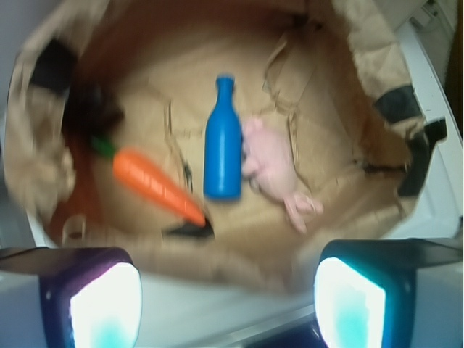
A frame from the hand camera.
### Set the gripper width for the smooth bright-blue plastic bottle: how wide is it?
0.031 meters.

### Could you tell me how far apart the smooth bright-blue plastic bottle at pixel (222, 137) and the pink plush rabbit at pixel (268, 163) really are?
0.044 meters.

